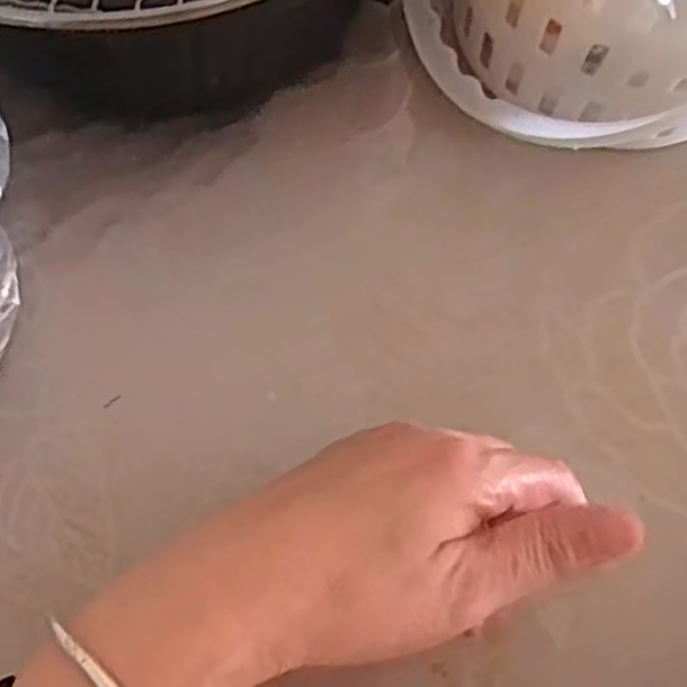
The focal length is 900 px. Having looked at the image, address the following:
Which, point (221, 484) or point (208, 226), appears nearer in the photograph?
point (221, 484)

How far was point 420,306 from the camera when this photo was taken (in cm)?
37.3

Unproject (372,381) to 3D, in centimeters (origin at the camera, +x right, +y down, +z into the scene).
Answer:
(1.1, 1.5, 35.6)

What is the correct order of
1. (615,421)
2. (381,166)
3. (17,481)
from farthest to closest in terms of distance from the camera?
(381,166), (615,421), (17,481)

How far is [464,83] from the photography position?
0.407 metres

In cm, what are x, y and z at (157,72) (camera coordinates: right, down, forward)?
(-8.7, -12.7, 41.0)

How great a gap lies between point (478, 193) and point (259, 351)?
0.122 meters

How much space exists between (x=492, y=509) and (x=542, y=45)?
0.668 feet

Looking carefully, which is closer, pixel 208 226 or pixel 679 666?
pixel 679 666

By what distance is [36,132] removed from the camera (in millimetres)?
400

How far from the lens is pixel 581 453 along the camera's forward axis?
35.4 cm

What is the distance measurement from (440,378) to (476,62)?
159 millimetres

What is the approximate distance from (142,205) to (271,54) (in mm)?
100

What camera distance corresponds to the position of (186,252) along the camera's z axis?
0.373 metres

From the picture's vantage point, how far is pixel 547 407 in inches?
14.19

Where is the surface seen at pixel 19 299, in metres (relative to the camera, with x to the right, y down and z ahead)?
(-0.130, -0.018, 0.352)

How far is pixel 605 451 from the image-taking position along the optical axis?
35.5cm

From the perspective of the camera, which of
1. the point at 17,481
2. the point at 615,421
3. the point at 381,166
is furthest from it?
the point at 381,166

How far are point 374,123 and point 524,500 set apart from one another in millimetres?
201

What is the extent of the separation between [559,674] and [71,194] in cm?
27.5

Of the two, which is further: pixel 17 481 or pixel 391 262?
pixel 391 262

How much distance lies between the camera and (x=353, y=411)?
1.144 ft

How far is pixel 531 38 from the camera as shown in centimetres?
37.3
